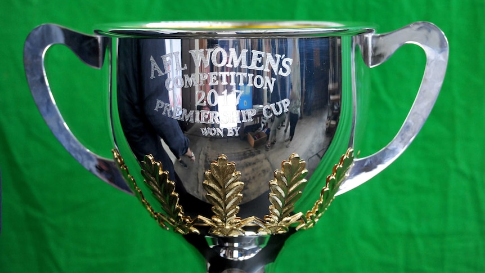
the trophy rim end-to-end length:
20.3 cm.
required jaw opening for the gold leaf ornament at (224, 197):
2.6 cm.
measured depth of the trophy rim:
59.5 cm.
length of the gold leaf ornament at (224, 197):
6.0 cm.
